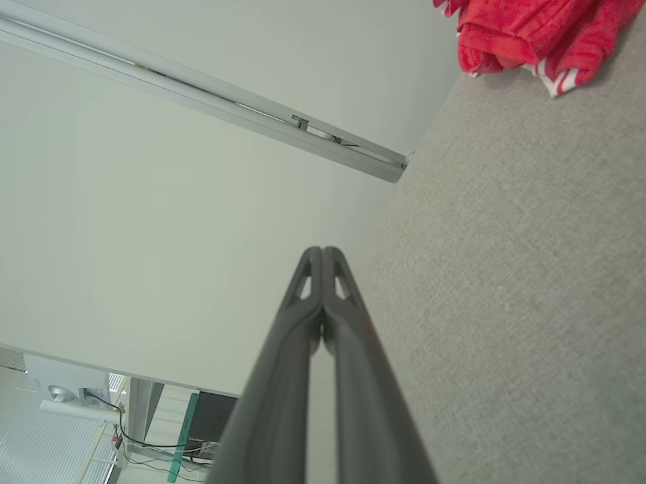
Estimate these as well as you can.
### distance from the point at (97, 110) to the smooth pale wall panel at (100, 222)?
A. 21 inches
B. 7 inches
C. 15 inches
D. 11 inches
D.

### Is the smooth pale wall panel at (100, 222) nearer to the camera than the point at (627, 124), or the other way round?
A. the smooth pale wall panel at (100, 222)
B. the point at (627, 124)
B.

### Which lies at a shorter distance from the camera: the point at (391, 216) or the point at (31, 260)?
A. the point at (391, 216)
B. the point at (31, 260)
A.

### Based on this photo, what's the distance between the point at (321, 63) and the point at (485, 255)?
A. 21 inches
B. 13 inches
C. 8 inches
A.

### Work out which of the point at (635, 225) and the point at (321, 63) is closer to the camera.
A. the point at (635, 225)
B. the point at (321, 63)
A.

